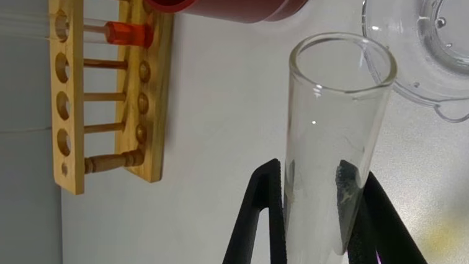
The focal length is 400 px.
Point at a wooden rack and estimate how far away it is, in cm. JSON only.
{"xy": [141, 64], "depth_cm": 36.1}
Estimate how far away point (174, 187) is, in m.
0.39
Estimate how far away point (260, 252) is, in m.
0.33
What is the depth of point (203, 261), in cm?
37.9
